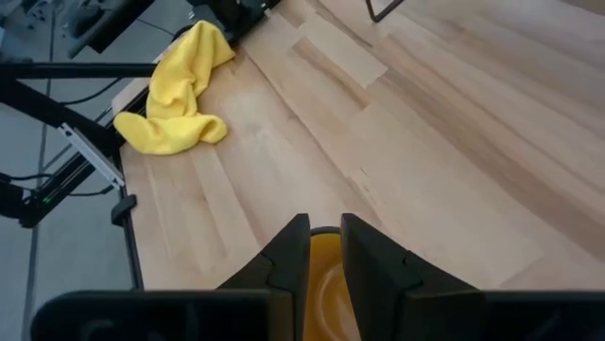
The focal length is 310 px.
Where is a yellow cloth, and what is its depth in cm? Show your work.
Location: (163, 134)
Endpoints: (148, 153), (231, 50)
Size in the image = sqrt((231 - 148)^2 + (153 - 50)^2) = 132 px
Actual size: about 24.5 cm
Distance from the camera = focal length * actual size / size in the image = 310 * 24.5 / 132 = 57.5 cm
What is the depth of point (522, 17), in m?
0.358
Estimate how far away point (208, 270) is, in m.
0.412
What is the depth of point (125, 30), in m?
0.914
